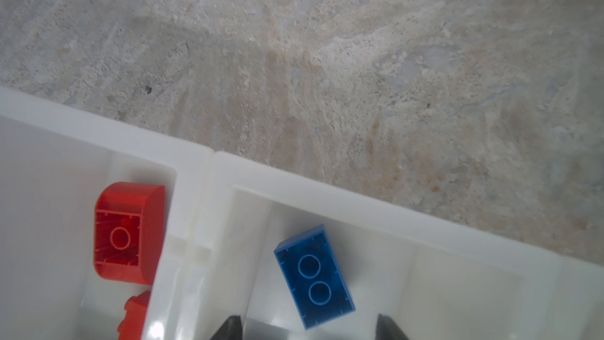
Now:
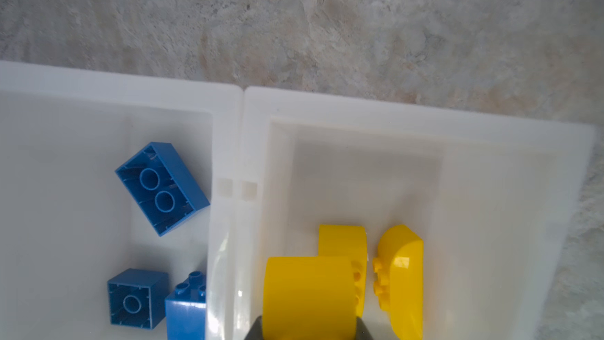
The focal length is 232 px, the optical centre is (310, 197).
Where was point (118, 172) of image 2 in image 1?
[277, 253]
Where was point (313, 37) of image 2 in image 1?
[489, 146]
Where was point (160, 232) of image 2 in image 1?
[307, 326]
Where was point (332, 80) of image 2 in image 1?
[501, 191]
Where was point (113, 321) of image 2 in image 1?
out of view
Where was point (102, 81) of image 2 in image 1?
[407, 220]
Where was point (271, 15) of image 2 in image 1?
[450, 118]
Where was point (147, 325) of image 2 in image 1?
out of view
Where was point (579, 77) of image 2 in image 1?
out of view
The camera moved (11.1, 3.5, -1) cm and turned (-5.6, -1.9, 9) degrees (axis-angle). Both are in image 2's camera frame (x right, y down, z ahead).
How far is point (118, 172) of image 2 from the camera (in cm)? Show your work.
In image 1: (277, 253)
Lens distortion: small
With the camera's turn undone = (277, 253) rotated by (5.6, 1.9, -9) degrees = (293, 233)
Shift in x = 293 - 118 = 175 px
Pixels from centre = 293 - 310 = -17 px
Depth = (focal length * move right - pixels from centre * move ahead) / shift = (232 * 11.1 - (-17) * (-1)) / 175 = (2575.2 - 17) / 175 = 2558.2 / 175 = 14.6 cm
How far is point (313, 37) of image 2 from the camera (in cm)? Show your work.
In image 1: (489, 146)
Lens distortion: small, but non-square pixels can throw off triangulation
Estimated depth ≈ 15.0 cm
